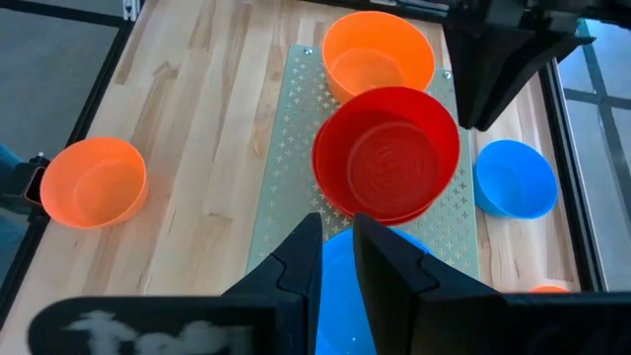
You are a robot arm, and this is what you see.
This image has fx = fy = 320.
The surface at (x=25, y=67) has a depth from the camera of 54.8in.
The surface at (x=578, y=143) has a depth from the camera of 63.6in.
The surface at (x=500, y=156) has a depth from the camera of 19.3in.
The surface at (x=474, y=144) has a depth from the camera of 20.4in.
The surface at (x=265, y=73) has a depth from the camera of 20.7in.
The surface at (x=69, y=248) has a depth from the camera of 15.7in.
